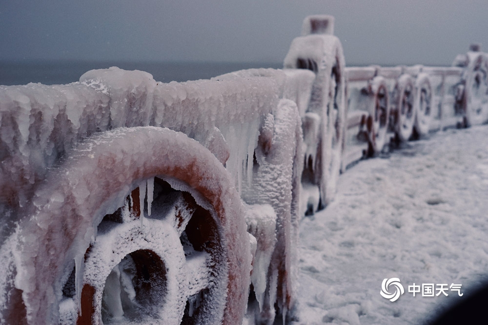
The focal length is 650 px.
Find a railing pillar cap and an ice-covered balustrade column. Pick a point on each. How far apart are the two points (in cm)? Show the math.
Railing pillar cap: at (318, 25), depth ~ 439.4 cm
Ice-covered balustrade column: at (322, 103), depth ~ 411.8 cm
Difference in the image plane ~ 55.4 cm
Depth difference = 439.4 - 411.8 = 27.6 cm
Total distance = sqrt(difference in the image plane**2 + depth difference**2) = sqrt(55.4**2 + 27.6**2) = 61.9 cm
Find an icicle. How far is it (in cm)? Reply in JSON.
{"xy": [79, 278], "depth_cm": 215.7}
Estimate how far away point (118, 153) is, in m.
2.203
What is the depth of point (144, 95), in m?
2.338
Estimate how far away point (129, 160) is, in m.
2.226
